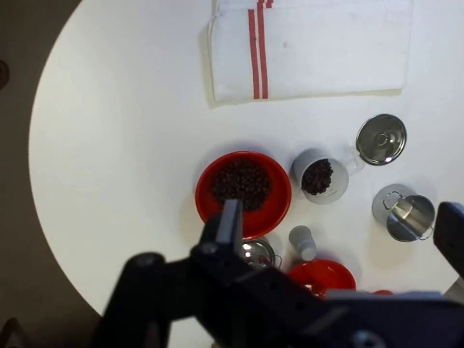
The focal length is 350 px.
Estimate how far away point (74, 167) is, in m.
0.596
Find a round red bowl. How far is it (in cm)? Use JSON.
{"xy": [260, 221], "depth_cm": 63.2}
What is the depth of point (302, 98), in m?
0.613
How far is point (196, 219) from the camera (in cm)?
66.0
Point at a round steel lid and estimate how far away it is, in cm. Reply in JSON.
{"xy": [380, 140], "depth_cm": 64.4}
